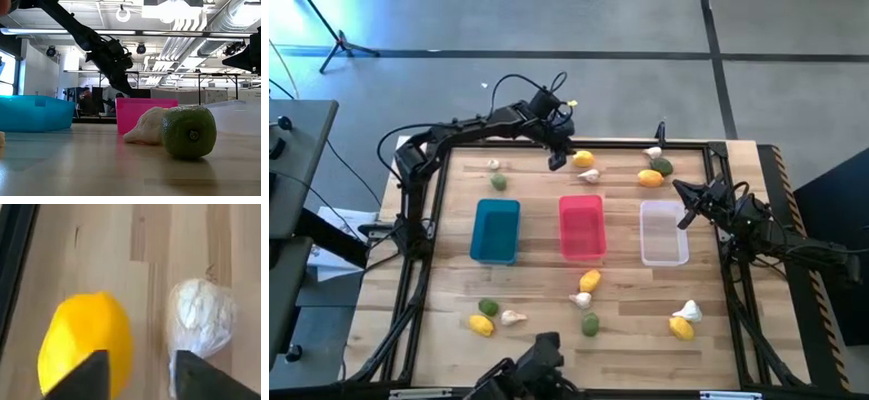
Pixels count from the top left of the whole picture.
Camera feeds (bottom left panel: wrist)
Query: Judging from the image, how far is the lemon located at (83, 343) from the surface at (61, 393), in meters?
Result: Roughly 0.103 metres in a straight line.
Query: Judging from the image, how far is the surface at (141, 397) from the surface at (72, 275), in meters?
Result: Roughly 0.091 metres in a straight line.
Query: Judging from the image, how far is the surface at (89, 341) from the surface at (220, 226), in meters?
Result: Roughly 0.143 metres in a straight line.
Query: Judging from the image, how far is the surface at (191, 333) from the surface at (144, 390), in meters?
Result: Roughly 0.045 metres in a straight line.
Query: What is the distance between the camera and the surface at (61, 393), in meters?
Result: The camera is 0.073 metres from the surface at (61, 393).
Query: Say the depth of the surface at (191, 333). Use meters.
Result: Depth: 0.199 metres.
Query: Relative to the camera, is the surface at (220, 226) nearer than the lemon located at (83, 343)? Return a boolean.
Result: False
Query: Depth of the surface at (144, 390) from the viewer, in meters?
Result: That's 0.213 metres.
